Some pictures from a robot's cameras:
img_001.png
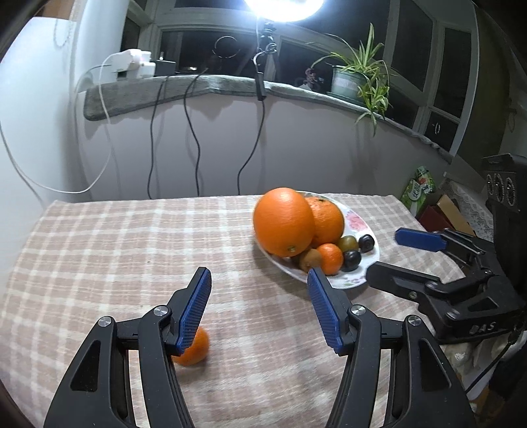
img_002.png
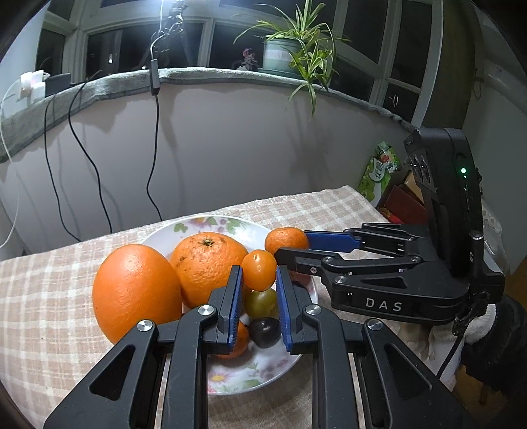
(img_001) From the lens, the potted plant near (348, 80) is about 46.1 centimeters away.
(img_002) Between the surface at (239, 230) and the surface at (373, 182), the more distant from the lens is the surface at (373, 182).
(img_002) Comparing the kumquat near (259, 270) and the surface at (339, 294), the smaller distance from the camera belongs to the surface at (339, 294).
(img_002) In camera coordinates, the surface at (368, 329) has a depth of 6.4 centimeters.
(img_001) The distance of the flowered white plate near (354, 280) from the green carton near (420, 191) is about 76.2 centimeters.
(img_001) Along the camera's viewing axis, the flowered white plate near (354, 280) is 20.2 centimeters out.
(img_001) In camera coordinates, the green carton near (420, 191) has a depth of 65.9 centimeters.
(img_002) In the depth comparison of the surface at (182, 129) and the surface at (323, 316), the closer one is the surface at (323, 316).
